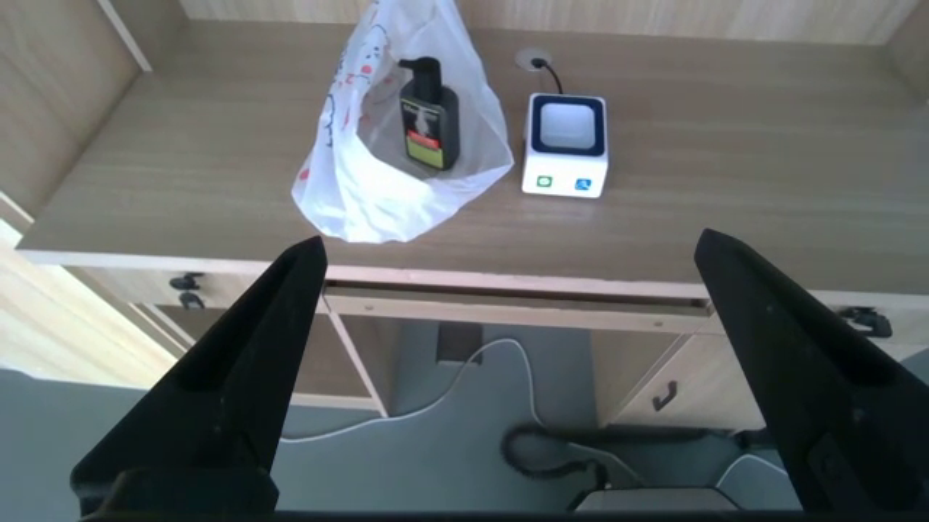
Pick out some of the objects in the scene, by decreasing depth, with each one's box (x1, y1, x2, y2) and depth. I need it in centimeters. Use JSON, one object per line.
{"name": "black cable", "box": [501, 423, 611, 512], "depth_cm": 105.6}
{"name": "black pump bottle", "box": [399, 57, 460, 170], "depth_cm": 53.1}
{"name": "white plastic bag", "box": [292, 0, 514, 242], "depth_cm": 46.6}

